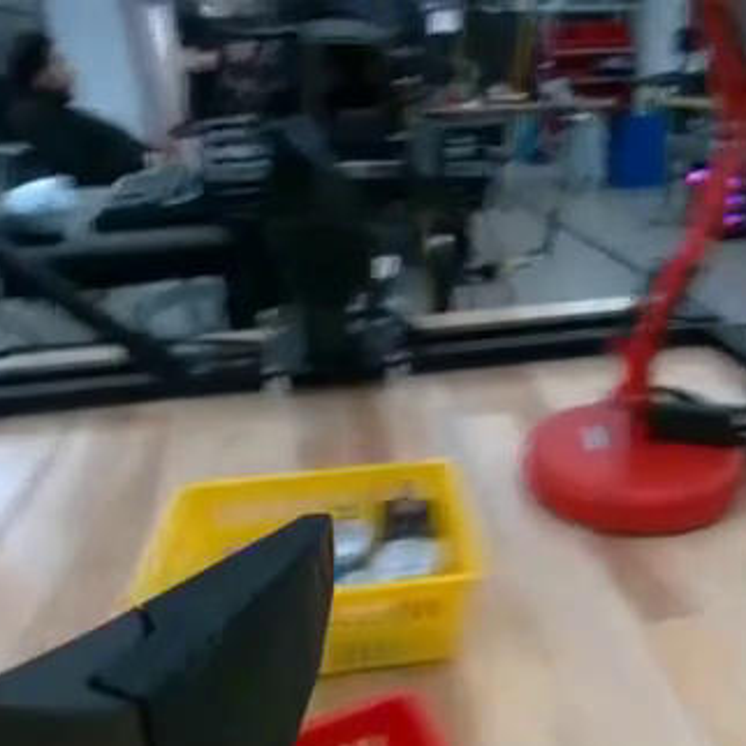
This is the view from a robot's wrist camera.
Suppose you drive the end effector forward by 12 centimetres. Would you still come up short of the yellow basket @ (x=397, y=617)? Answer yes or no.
Yes

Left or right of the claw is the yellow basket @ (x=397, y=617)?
Left, judging by the image.

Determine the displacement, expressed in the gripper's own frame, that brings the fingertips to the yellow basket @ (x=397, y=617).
Shift 4.9 centimetres left, 15.0 centimetres down and 19.6 centimetres forward.

